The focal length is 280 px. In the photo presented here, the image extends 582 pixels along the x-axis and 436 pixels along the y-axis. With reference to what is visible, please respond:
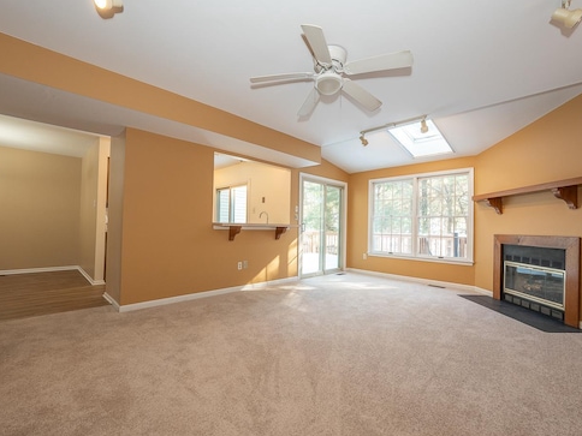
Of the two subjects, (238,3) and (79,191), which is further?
(79,191)

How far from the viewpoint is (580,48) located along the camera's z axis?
2.28 meters

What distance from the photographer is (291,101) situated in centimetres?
337

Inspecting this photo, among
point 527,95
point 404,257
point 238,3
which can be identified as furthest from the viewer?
point 404,257

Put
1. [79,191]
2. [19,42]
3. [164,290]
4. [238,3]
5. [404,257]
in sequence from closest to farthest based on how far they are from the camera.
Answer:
1. [238,3]
2. [19,42]
3. [164,290]
4. [404,257]
5. [79,191]

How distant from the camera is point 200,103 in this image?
340cm

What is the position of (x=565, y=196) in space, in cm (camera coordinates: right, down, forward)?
(306, -23, 311)

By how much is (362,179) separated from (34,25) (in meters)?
5.65

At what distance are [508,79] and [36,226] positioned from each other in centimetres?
851

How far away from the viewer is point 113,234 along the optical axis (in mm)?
3785

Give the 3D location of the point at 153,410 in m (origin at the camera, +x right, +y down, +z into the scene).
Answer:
(-0.79, 1.11, 1.61)

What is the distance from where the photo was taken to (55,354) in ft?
7.48

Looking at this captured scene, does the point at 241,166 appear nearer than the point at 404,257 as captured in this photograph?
No

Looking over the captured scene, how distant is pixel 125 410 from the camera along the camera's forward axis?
1.61m

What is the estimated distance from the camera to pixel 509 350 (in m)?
2.44

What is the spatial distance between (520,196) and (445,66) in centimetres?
251

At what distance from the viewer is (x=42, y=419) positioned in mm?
1520

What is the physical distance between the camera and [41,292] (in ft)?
14.1

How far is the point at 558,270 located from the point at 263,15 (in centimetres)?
420

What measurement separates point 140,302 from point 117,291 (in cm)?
32

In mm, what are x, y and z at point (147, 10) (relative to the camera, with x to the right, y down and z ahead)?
(-1002, -1448, 2018)

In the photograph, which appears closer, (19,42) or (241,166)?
(19,42)

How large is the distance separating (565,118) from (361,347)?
3540mm
